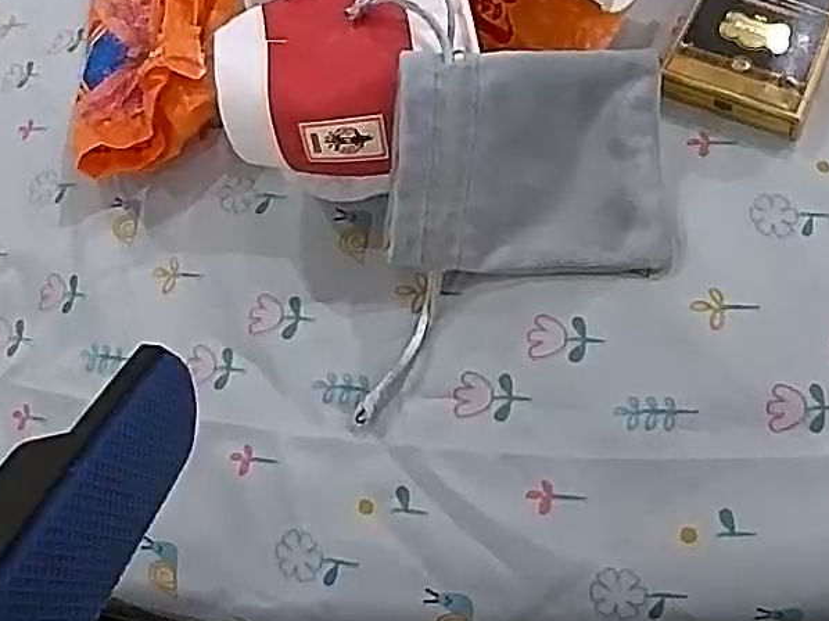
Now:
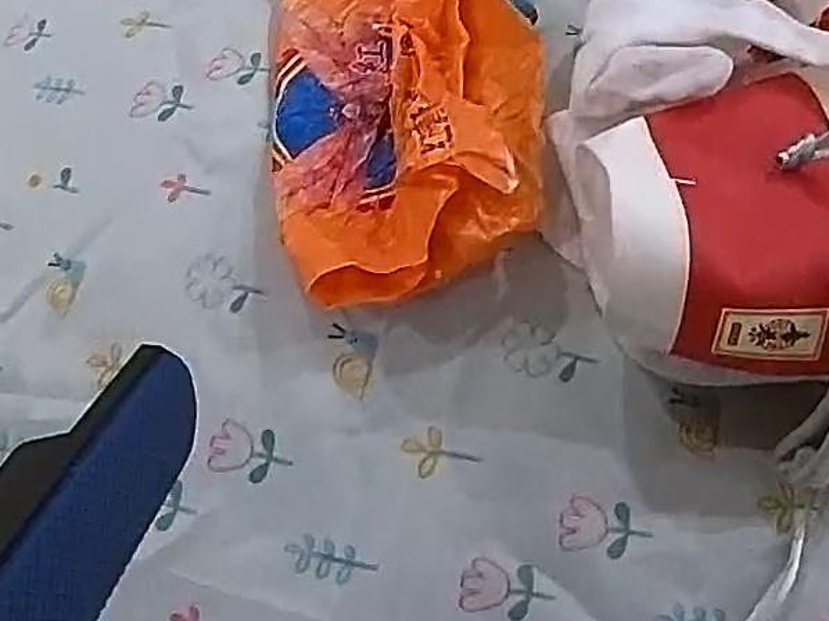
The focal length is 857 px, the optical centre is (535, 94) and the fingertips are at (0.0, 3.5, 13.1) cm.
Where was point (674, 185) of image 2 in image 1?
[267, 45]
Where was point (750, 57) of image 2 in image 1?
out of view
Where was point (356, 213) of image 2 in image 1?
[129, 119]
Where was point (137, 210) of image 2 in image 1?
[3, 150]
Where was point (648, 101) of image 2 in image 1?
out of view
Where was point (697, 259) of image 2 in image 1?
[276, 92]
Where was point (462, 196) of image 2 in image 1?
[170, 87]
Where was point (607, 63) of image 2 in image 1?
out of view
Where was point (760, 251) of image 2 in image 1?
[328, 81]
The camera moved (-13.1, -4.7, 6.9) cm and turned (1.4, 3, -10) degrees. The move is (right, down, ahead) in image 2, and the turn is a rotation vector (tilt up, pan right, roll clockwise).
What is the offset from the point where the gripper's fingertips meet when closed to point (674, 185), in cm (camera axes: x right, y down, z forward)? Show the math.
Same point in image 1: (267, 45)
Lens distortion: small
Corrected for the turn = (267, 45) rotated by (-1.4, -3, 10) degrees = (229, 15)
Parallax in x = 229 − 674 = -445 px
Pixels from centre = 229 − 535 = -306 px
Depth = (focal length × move right − pixels from centre × move ahead) ÷ parallax = (857 × (-13.1) − (-306) × 6.9) ÷ (-445) = (-11226.7 − (-2111.4)) ÷ (-445) = -9115.3 ÷ (-445) = 20.5 cm
Right of the camera = (x − centre x) × depth ÷ focal length = (674 − 535) × 20.5 ÷ 857 = 3.3 cm
Down from the camera = (y − centre y) × depth ÷ focal length = (185 − 94) × 20.5 ÷ 857 = 2.2 cm
Offset = (right, down, depth) − fingertips = (3.3, 2.2, 20.5) − (0.0, 3.5, 13.1) = (3.3, -1.3, 7.4) cm
Between the fingers? no
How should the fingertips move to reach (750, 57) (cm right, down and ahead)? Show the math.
Same point in image 1: out of view, so can't triangulate
Depth by eye ≈ 22.7 cm
Right of the camera = (x − centre x) × depth ÷ focal length = (750 − 535) × 22.7 ÷ 857 = 5.7 cm
Down from the camera = (y − centre y) × depth ÷ focal length = (57 − 94) × 22.7 ÷ 857 = -1.0 cm
Offset = (right, down, depth) − fingertips = (5.7, -1.0, 22.7) − (0.0, 3.5, 13.1) = (5.7, -4.5, 9.6) cm
Between the fingers? no
